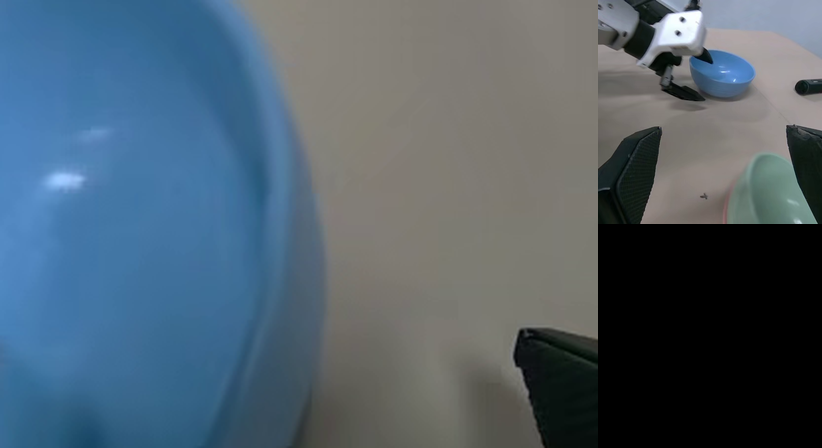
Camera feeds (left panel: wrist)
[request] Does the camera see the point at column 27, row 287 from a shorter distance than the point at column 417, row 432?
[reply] No.
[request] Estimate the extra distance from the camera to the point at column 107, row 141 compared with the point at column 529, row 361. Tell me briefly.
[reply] Just about 6.9cm.
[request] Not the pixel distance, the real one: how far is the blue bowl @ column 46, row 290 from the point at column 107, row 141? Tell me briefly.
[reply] Straight line: 3.6cm.
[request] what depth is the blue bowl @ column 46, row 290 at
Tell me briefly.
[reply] Approximately 17.0cm.
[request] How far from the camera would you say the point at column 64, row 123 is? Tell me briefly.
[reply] About 17.3cm.
